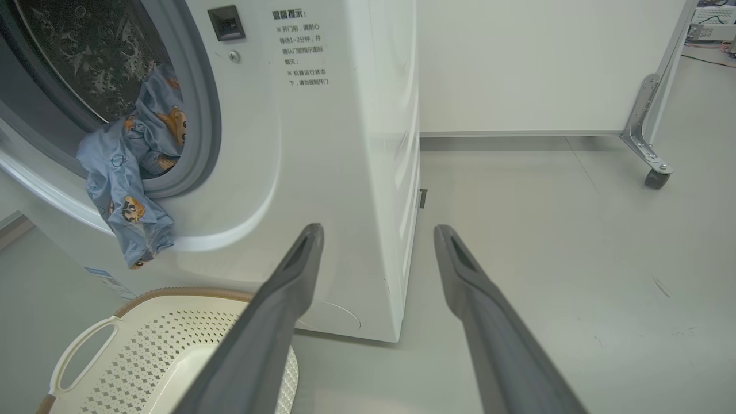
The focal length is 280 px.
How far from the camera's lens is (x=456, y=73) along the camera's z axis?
2.296 feet

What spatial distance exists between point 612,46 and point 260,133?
0.81 meters

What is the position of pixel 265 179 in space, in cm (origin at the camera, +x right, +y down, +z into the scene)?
(-9.6, -2.6, 26.7)

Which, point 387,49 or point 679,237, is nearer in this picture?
point 387,49

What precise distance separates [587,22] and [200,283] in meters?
0.92

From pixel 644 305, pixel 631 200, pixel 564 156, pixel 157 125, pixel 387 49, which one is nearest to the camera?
pixel 387 49

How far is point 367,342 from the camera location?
1.505ft

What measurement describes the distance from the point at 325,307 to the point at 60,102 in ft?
1.41

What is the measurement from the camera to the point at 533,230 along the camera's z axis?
0.59 m

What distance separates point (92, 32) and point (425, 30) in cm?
64.0

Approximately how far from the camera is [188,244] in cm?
36.3

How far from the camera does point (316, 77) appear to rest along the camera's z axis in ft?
0.61

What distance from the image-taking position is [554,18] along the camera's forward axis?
593 millimetres

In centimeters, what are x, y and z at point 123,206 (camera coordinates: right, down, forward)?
(-25.4, 0.0, 28.7)

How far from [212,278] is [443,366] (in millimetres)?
362

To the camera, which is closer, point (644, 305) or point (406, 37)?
point (406, 37)

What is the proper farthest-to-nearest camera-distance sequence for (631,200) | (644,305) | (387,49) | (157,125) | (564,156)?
(564,156) → (631,200) → (644,305) → (157,125) → (387,49)

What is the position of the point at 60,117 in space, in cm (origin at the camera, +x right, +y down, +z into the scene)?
(-37.6, -11.0, 32.5)

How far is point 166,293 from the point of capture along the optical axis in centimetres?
41.4

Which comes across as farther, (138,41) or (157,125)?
(138,41)

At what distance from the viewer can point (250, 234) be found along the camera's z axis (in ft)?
1.02

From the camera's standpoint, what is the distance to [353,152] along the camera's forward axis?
0.718ft

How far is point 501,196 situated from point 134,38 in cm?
83.4
